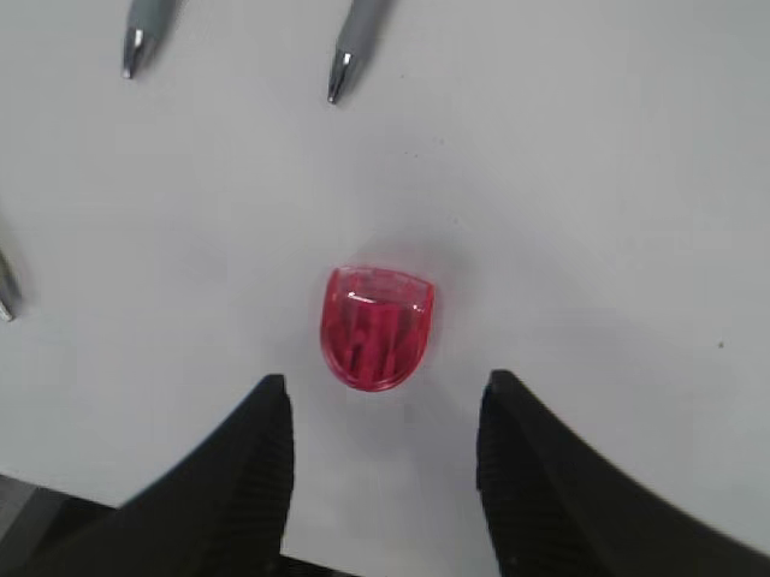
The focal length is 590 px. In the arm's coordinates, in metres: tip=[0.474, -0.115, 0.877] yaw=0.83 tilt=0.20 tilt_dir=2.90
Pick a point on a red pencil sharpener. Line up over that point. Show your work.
Red pencil sharpener: pixel (375, 328)
Where the gripper would land: (399, 282)
Offset right in the image: about -0.008 m
Offset up in the image: about -0.015 m
Image right, in the arm's axes = (cos(yaw), sin(yaw)) = (cos(0.83), sin(0.83)) = (0.675, 0.738)
Image up, in the arm's axes = (-sin(yaw), cos(yaw)) = (-0.738, 0.675)
Move = offset right * image right + offset up * image up = -0.008 * (0.675, 0.738) + (-0.015) * (-0.738, 0.675) = (0.006, -0.016) m
Goal = tip + move = (0.474, -0.115) + (0.006, -0.016) = (0.480, -0.131) m
Distance to move = sqrt(0.006^2 + (-0.016)^2) = 0.017 m
Already lined up (within 0.02 m)? 0.017 < 0.02, so yes
